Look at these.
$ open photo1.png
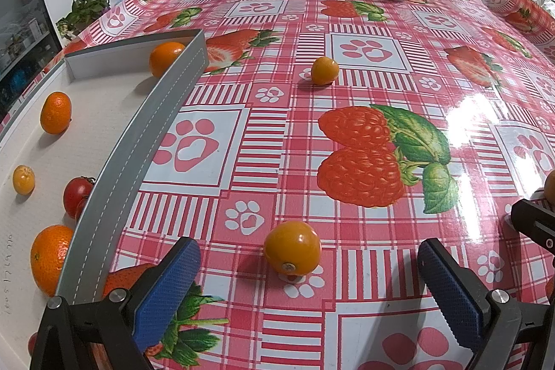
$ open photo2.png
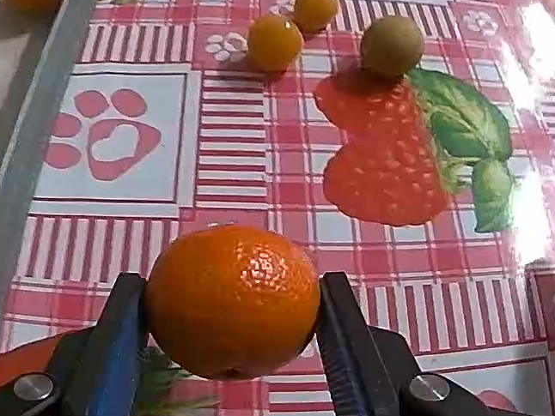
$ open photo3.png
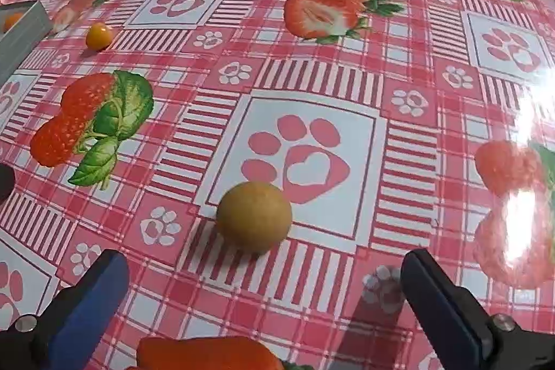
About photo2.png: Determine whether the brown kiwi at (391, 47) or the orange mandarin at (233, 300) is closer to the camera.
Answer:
orange mandarin
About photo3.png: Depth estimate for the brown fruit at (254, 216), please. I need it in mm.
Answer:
110
